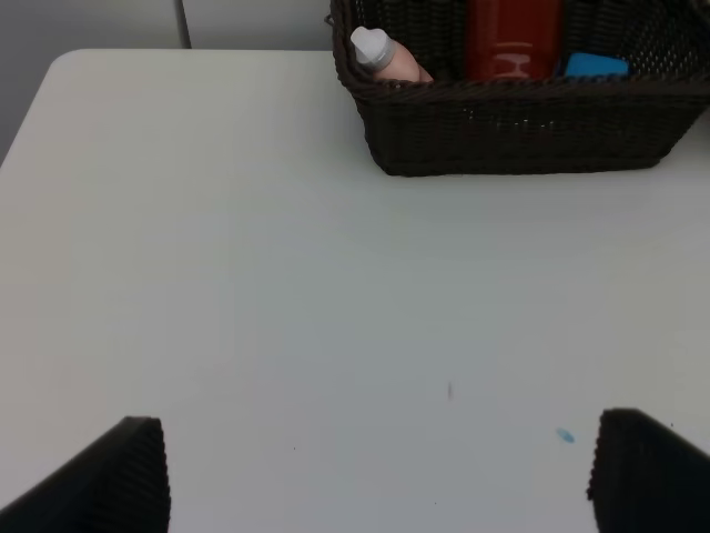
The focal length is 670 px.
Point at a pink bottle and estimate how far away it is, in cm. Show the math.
Pixel: (381, 54)
Opposite edges: (373, 75), (403, 45)
Apparent size = √((403 − 373)² + (75 − 45)²) = 42 px
Actual size ≈ 3.2 cm
Distance = focal length × actual size ÷ apparent size = 670 × 3.2 ÷ 42 = 51.0 cm
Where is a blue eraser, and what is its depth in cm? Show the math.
Pixel: (582, 63)
Opposite edges: (568, 64), (627, 64)
Apparent size = 627 − 568 = 59 px
Actual size ≈ 5.1 cm
Distance = focal length × actual size ÷ apparent size = 670 × 5.1 ÷ 59 = 57.9 cm
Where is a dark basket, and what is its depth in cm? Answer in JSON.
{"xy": [449, 124], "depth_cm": 49.0}
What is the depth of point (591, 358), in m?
0.441
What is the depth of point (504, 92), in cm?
45.7
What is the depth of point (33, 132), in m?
0.563
